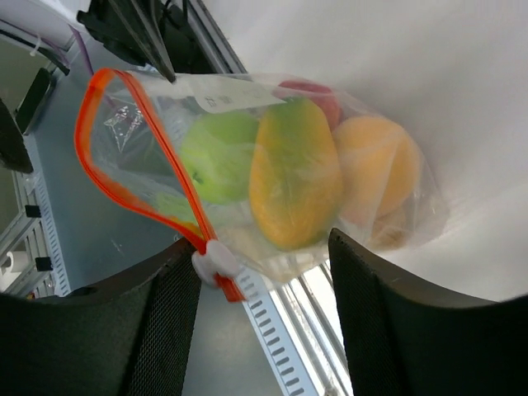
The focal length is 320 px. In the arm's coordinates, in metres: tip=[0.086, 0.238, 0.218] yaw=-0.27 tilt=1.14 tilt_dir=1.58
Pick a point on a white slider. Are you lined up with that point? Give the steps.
White slider: pixel (211, 261)
Spot straight below the gripper: (373, 247)
Error right in the image: about 0.000 m
Error up in the image: about -0.010 m
Image right, in the arm's axes = (cos(yaw), sin(yaw)) = (cos(-0.27), sin(-0.27)) = (0.964, -0.267)
Image up, in the arm's axes = (-sin(yaw), cos(yaw)) = (0.267, 0.964)
Move = error right * image right + error up * image up = 0.000 * (0.964, -0.267) + (-0.010) * (0.267, 0.964) = (-0.003, -0.010) m
Goal = tip + move = (0.086, 0.238) + (-0.003, -0.010) = (0.083, 0.228) m
Distance to move = sqrt((-0.003)^2 + (-0.010)^2) = 0.010 m
Lined up (within 0.02 m)? 0.010 < 0.02, so yes
